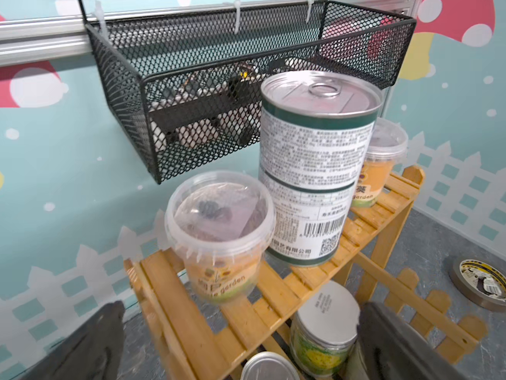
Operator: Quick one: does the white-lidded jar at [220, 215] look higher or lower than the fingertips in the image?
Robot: higher
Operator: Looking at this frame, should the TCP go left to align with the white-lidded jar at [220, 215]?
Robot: yes
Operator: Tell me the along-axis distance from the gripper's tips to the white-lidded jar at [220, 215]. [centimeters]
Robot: 7cm
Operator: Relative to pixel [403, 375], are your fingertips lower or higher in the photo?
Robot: higher
